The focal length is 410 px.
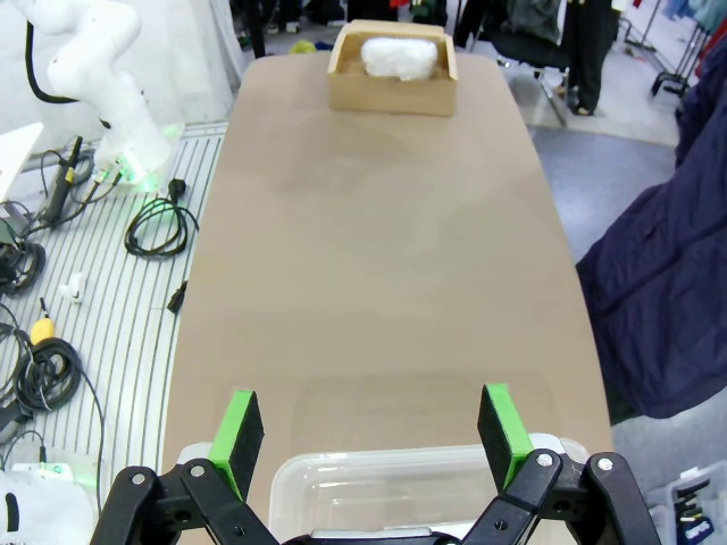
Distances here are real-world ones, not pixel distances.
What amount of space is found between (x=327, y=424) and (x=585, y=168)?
6.912ft

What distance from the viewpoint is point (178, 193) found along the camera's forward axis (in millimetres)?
835

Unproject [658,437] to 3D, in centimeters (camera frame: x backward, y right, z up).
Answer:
(-129.1, 118.9, -63.3)

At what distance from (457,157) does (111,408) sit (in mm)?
770

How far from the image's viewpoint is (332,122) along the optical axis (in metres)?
0.76

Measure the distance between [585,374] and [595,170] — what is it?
190.6 centimetres

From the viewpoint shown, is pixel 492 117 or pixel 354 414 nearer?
pixel 354 414

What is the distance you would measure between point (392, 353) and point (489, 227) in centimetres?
26.0

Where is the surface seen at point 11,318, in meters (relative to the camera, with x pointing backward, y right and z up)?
(-0.699, -0.806, -0.085)

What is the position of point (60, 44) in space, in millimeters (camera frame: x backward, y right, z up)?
(-1282, -1373, 1071)

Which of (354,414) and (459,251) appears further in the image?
(459,251)

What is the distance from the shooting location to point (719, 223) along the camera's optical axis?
1.281ft

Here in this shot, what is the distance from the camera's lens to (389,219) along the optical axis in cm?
64.3

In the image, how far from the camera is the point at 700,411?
1.32m

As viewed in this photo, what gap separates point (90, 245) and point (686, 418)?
2.17m

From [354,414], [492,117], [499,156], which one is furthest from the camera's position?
[492,117]

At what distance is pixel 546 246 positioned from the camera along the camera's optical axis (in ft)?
2.02

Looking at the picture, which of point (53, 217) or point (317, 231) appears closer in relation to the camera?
point (317, 231)

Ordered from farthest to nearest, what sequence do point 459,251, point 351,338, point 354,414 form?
1. point 459,251
2. point 351,338
3. point 354,414

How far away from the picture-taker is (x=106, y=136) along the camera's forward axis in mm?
794

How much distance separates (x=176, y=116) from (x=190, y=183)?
140.7 cm

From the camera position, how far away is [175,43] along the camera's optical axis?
156.3 centimetres

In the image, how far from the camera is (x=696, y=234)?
431 mm
